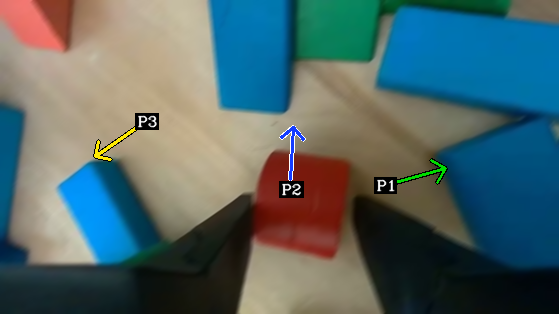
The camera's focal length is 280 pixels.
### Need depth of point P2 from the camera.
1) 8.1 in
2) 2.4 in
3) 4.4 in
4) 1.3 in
3

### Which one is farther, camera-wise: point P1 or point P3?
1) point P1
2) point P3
2

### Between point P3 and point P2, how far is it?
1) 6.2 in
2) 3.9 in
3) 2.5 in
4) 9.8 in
2

